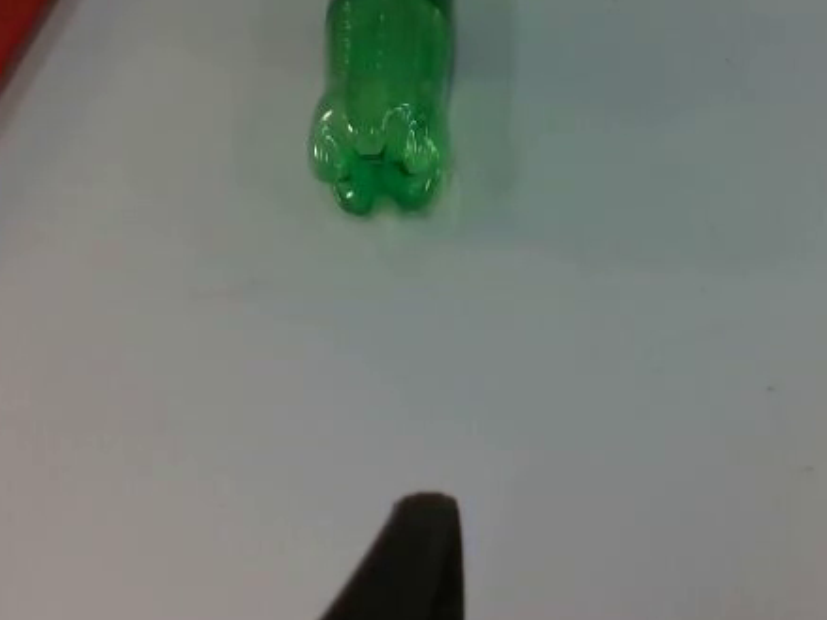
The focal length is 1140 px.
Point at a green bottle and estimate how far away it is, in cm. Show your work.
Location: (377, 138)
Edge pixels: (326, 30), (452, 36)
Apparent size = sqrt((452 - 326)**2 + (36 - 30)**2) = 126 px
True size ~ 5.9 cm
Depth = focal length * true size / apparent size = 1140 * 5.9 / 126 = 53.4 cm
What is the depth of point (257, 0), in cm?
62.7
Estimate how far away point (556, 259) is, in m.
0.502
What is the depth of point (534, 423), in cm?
44.8
